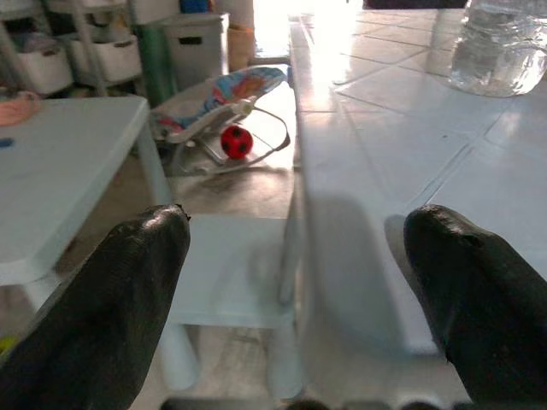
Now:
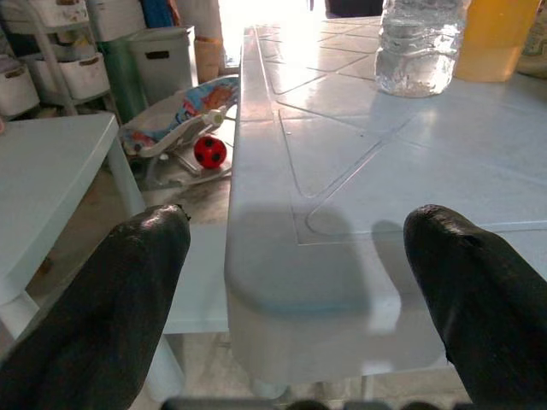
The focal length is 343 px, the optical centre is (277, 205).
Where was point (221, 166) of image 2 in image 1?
[247, 157]
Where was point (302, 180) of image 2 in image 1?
[387, 183]
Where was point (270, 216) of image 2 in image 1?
[360, 225]
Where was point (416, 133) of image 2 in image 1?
[507, 137]
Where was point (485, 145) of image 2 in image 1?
out of view
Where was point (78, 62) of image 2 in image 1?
[112, 44]
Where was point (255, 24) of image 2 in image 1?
[297, 12]
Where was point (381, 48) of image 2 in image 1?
[462, 39]
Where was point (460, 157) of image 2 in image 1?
out of view
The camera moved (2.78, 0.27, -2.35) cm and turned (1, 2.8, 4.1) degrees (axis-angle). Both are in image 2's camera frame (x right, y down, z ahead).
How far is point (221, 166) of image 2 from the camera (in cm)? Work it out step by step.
Match in image 1: (247, 157)
Lens distortion: small
With the camera's turn undone = (247, 157) rotated by (-1, -2.8, -4.1) degrees = (227, 166)
Disparity in x = 227 - 221 = 6 px, too small to triangulate
Depth ~ 140.5 cm
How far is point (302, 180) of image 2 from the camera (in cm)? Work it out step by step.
Match in image 1: (387, 183)
Lens distortion: small
With the camera's turn undone = (387, 183) rotated by (-1, -2.8, -4.1) degrees = (367, 182)
Disparity in x = 367 - 302 = 65 px
Pixels from centre = 367 - 277 = 90 px
Depth = (focal length * move right - pixels from centre * move ahead) / disparity = (343 * 2.78 - 90 * (-2.35)) / 65 = (953.54 - (-211.5)) / 65 = 1165.04 / 65 = 17.9 cm
